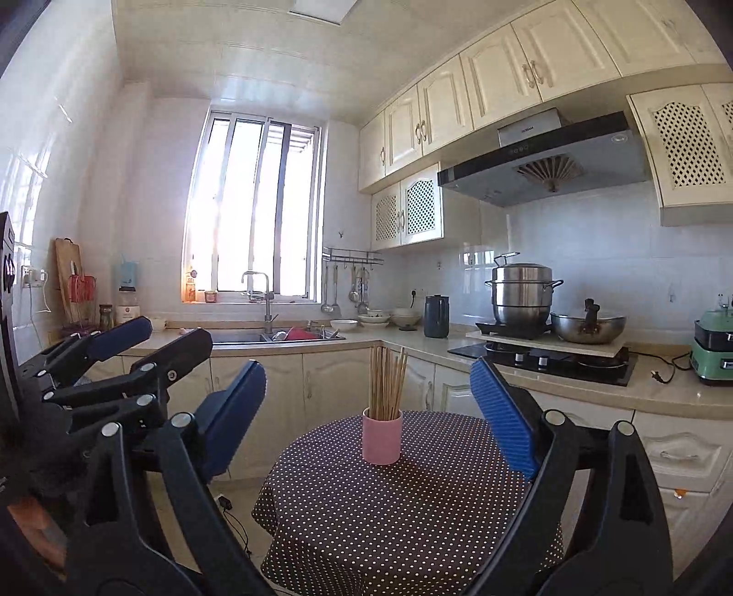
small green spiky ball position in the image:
Small green spiky ball not found
distance between the dotted tabletop near <412, 518> and the spot at <352, 347>:
3 ft
farther from viewpoint the spot at <434, 216> vs the pink cup:
The spot at <434, 216>
camera-to-spot at <338, 144> distance:
6 ft
